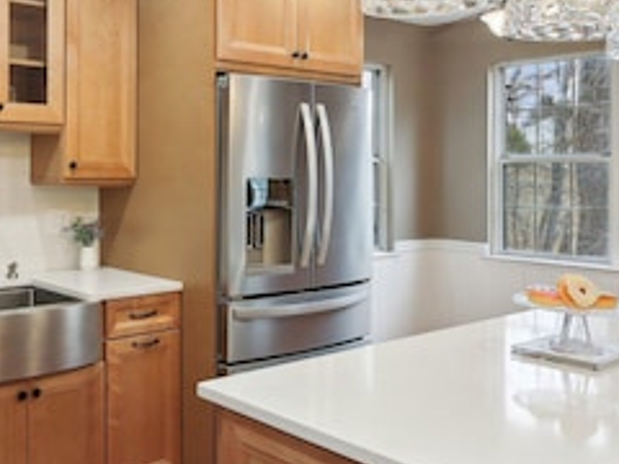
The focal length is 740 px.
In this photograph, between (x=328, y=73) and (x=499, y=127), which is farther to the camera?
(x=499, y=127)

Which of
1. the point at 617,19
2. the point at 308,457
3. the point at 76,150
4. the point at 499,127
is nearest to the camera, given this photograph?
the point at 308,457

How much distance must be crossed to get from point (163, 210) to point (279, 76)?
78 cm

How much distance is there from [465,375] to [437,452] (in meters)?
0.56

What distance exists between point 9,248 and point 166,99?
99 centimetres

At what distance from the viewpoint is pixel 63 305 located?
2681 mm

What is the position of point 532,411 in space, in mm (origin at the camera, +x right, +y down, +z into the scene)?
(426, 358, 1651)

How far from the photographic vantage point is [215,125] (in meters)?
2.95

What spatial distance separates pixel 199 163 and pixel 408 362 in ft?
4.48

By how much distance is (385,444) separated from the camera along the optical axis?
1.38 m

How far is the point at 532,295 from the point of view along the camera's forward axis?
2.11m

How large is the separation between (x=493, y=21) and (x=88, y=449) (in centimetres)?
221

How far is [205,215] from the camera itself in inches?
118

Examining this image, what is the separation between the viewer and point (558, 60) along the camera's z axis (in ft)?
15.7

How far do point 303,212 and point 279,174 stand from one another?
0.69ft

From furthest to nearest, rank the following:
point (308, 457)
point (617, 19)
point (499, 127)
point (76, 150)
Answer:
point (499, 127)
point (76, 150)
point (617, 19)
point (308, 457)

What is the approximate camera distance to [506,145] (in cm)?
505

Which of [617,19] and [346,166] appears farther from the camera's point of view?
[346,166]

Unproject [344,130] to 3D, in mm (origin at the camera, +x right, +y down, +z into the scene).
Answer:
(130, -460, 3418)

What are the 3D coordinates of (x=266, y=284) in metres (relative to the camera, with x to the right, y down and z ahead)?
(-0.20, 0.22, 3.15)

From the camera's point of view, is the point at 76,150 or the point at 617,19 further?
the point at 76,150

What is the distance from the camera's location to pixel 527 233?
4998 millimetres

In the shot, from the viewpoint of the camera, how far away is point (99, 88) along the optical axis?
10.4 feet
